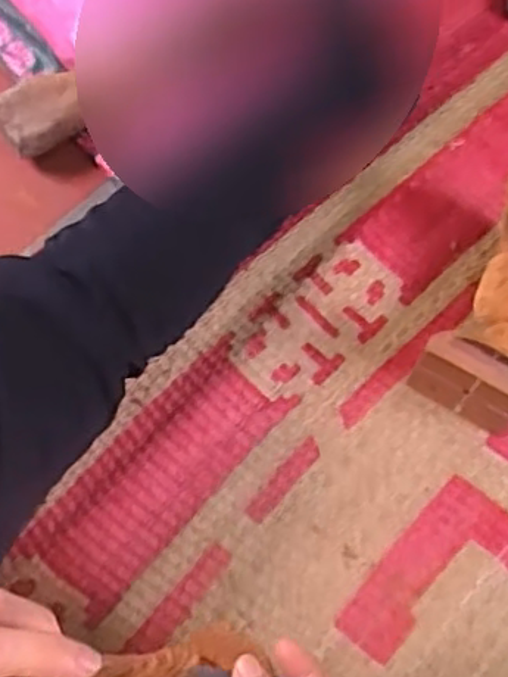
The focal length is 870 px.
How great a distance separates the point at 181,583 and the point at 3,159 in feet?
1.206

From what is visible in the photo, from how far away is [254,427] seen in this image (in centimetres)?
62.8

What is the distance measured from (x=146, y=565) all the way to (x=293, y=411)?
5.94 inches

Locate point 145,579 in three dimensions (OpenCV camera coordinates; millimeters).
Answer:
(-74, 163, 585)

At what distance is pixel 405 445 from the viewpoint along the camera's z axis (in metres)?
0.628

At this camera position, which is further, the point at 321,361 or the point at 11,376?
the point at 321,361

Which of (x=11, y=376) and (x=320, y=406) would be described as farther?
(x=320, y=406)

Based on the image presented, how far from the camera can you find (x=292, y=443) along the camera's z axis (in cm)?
62.8

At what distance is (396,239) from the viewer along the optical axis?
0.674m

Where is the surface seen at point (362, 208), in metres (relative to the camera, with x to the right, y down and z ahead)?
(0.088, -0.105, 0.697)

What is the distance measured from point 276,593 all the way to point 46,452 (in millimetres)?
194

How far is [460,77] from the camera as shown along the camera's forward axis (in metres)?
0.757

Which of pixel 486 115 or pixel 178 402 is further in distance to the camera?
pixel 486 115

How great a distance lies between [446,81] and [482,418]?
30.7 centimetres

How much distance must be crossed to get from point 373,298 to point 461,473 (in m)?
0.146

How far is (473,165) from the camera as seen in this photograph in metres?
0.704

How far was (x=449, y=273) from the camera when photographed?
67.4 centimetres

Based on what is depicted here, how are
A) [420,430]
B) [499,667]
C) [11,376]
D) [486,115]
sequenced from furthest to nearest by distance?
[486,115] → [420,430] → [499,667] → [11,376]

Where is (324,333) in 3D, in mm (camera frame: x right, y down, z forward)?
(53, -4, 649)

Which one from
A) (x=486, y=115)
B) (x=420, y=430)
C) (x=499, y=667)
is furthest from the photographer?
(x=486, y=115)

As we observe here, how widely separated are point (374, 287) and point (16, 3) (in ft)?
1.327

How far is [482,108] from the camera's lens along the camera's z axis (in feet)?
2.399

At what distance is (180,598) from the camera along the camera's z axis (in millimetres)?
583
